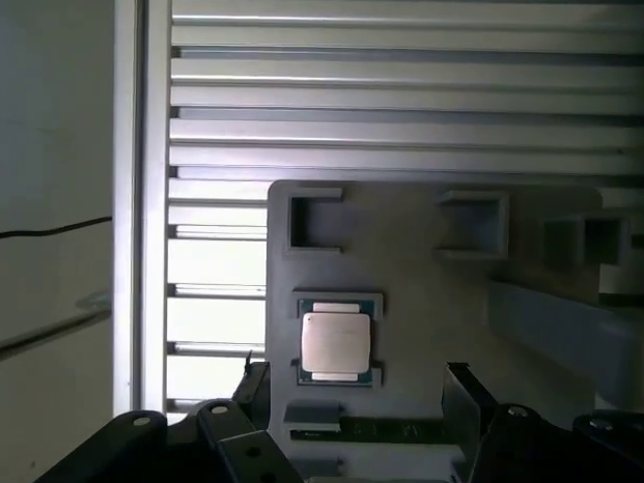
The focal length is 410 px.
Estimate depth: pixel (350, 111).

I'd estimate 27.2 cm.

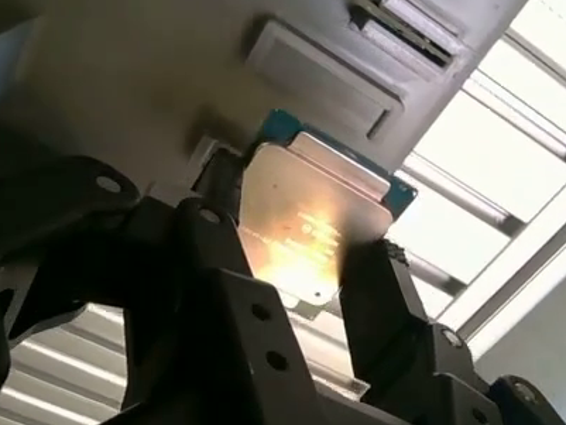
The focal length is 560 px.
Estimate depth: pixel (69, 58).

I'd estimate 20.6 cm.

